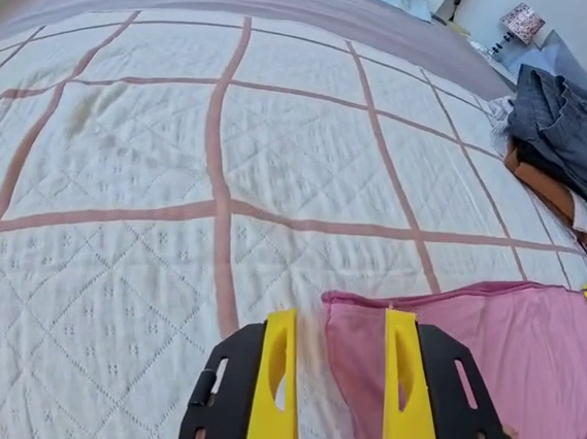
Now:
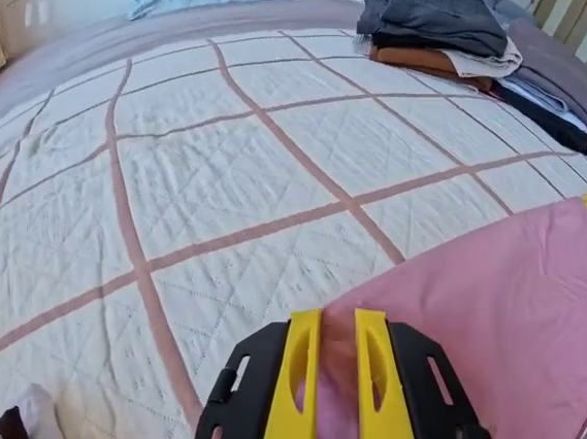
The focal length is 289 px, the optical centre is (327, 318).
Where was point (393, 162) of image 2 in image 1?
[517, 371]
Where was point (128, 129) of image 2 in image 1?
[243, 174]
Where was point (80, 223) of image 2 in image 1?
[161, 371]
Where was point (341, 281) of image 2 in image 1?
out of view
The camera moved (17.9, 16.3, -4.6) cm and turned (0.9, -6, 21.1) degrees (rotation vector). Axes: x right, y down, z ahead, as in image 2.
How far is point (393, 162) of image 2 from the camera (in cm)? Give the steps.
In image 1: (517, 371)
Lens distortion: too large to triangulate
Depth ≈ 31.1 cm
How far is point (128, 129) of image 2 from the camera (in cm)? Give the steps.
In image 1: (243, 174)
Lens distortion: too large to triangulate
Depth ≈ 28.1 cm
